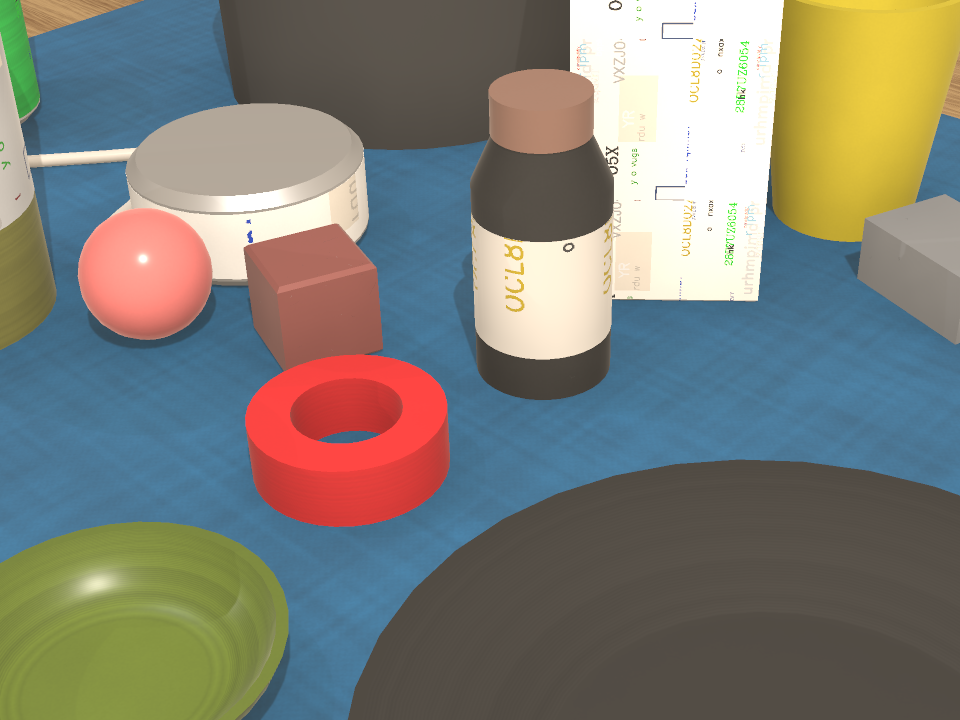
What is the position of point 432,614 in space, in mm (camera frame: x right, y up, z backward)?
(-11, -60, -348)

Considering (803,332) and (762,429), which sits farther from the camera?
(803,332)

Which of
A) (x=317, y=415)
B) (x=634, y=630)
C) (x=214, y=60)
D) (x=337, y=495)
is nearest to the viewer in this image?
(x=634, y=630)

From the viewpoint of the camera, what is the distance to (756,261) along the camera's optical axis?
48.6cm

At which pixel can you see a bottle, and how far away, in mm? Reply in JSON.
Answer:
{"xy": [542, 239], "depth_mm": 420}

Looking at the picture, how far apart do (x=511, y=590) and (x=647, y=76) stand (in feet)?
0.581

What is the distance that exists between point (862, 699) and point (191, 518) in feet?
0.607

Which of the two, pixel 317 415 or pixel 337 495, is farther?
pixel 317 415

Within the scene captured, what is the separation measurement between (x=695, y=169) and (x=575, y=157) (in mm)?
68

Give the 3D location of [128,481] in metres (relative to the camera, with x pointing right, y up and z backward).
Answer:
(-0.101, -0.035, -0.423)

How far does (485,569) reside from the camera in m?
0.361

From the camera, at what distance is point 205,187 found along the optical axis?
0.501m

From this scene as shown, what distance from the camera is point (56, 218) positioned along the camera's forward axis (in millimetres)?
561

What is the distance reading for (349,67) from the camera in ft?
1.918

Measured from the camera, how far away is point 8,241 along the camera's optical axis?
1.553 feet

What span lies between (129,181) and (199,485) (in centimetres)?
14.3

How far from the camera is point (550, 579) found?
1.194ft

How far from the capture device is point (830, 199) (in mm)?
518
